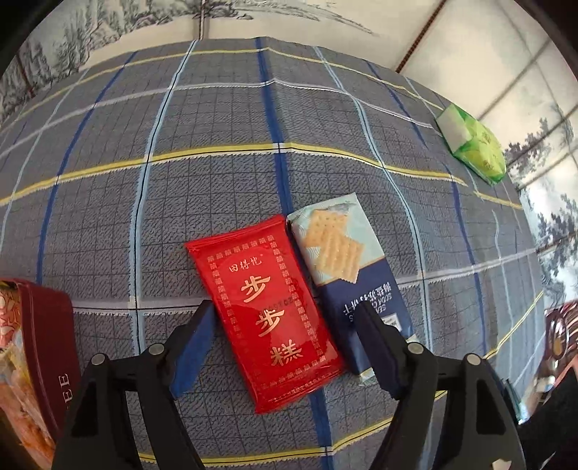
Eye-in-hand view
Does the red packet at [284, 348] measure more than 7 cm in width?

no

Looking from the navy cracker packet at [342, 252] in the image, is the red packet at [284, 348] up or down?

down

